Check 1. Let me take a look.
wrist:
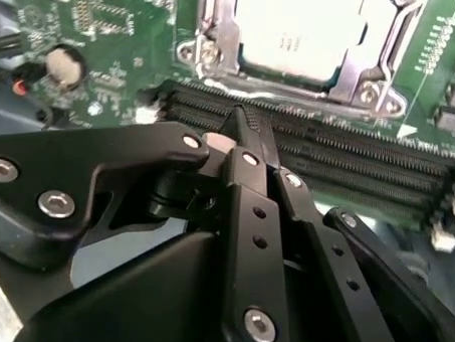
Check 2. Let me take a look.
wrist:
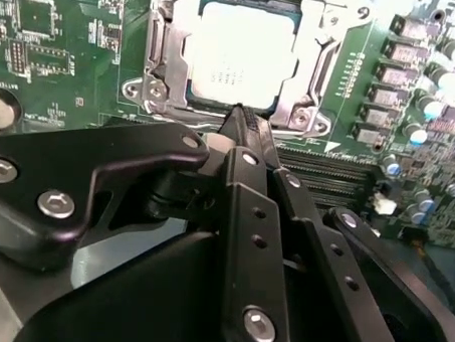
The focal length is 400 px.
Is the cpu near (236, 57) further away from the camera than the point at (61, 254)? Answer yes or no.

yes

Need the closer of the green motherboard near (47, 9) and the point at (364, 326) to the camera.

the point at (364, 326)

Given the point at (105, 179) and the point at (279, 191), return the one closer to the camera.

the point at (105, 179)

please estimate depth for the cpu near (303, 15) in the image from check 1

approximately 150 mm

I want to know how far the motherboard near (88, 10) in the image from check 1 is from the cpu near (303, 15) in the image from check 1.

approximately 104 mm

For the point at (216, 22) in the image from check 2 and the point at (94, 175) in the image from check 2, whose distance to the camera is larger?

the point at (216, 22) in the image from check 2

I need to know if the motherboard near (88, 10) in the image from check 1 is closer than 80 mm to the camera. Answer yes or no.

no

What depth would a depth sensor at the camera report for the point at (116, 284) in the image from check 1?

approximately 69 mm

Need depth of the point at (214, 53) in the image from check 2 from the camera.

approximately 171 mm

